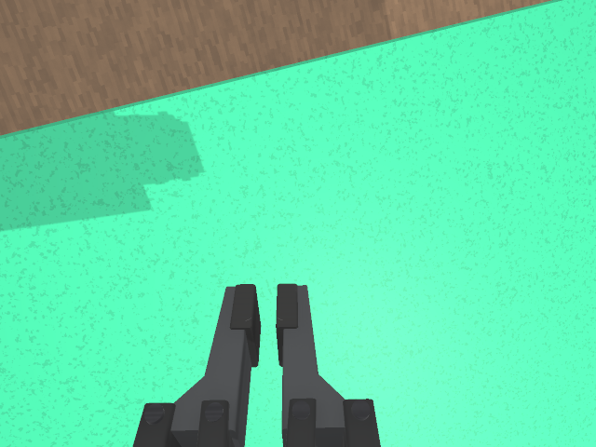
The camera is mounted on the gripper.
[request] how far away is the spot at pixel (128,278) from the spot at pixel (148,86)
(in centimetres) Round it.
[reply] Approximately 70 centimetres.
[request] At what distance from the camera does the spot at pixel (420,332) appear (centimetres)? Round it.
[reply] Approximately 26 centimetres.
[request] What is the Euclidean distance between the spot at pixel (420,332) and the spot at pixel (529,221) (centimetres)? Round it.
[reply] Approximately 11 centimetres.
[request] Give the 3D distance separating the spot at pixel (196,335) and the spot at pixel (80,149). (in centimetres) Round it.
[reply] Approximately 13 centimetres.
